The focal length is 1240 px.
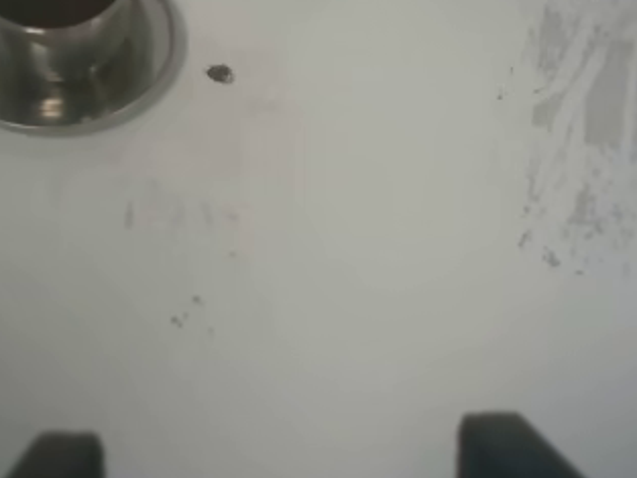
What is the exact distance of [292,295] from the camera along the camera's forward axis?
0.422 meters

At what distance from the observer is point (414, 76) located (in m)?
0.481

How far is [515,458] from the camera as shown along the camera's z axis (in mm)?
108

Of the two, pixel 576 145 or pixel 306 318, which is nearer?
pixel 306 318

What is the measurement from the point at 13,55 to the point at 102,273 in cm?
9.0

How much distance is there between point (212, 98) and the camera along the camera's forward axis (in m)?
0.466

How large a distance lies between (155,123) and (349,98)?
7.4 cm

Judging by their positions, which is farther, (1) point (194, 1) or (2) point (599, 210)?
(1) point (194, 1)

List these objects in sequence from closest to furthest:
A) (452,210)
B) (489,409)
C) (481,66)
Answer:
1. (489,409)
2. (452,210)
3. (481,66)

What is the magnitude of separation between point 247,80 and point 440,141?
0.077 metres

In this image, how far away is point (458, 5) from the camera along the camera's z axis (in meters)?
0.504

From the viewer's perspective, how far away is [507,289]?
0.432 m

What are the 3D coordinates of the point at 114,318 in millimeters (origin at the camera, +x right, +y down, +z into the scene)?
(-68, 27, 411)

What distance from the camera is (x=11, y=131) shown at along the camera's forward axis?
17.68 inches

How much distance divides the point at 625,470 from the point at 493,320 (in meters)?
0.062

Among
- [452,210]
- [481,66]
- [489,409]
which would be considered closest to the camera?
[489,409]

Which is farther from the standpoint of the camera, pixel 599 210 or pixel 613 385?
pixel 599 210

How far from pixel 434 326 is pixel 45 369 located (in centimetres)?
12.9

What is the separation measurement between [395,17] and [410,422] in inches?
6.92

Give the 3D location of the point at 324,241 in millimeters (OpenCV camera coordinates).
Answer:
(2, 1, 436)

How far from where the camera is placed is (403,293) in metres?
0.427

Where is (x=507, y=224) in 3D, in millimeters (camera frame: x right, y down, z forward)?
(67, -5, 446)

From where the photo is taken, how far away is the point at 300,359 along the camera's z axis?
41.0cm
